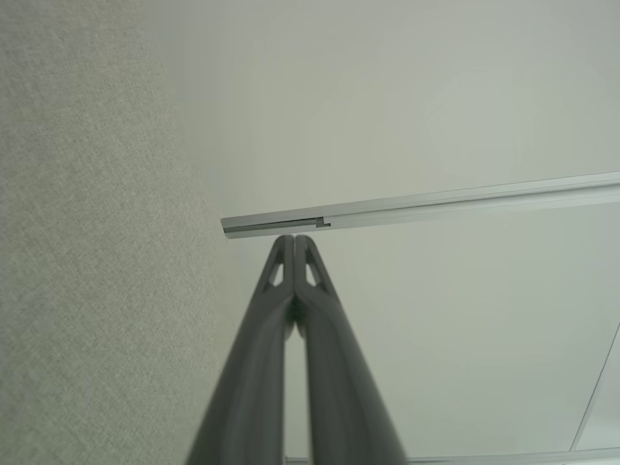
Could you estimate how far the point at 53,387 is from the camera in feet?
0.526

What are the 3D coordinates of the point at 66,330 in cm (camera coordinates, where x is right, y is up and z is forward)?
(-13.5, -5.5, 17.2)

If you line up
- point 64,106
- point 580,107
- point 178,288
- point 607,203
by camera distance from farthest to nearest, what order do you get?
1. point 607,203
2. point 580,107
3. point 178,288
4. point 64,106

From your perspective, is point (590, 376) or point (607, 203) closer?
point (607, 203)

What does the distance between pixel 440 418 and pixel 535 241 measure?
0.655m

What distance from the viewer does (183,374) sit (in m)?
0.282

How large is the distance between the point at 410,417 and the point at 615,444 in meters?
0.805

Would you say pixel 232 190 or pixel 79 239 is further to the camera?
pixel 232 190

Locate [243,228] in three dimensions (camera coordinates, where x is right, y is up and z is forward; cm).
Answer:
(-16.4, 1.0, 79.4)

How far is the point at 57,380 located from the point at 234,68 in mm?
597

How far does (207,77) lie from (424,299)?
0.769 m

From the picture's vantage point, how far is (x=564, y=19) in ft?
1.821

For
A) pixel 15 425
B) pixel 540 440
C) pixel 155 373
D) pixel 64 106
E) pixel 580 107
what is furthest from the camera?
pixel 540 440

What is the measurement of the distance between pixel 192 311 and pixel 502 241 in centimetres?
77.0

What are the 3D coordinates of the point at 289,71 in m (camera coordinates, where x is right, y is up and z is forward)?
(-0.038, 0.315, 0.606)

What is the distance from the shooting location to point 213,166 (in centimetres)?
70.5

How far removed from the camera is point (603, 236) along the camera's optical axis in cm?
78.0

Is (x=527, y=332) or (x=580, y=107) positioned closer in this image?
(x=580, y=107)

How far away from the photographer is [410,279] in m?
0.859

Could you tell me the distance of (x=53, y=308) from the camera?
165mm

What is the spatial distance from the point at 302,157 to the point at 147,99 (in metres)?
0.437

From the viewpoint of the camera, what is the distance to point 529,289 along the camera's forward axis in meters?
0.867

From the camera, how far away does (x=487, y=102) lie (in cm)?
63.0
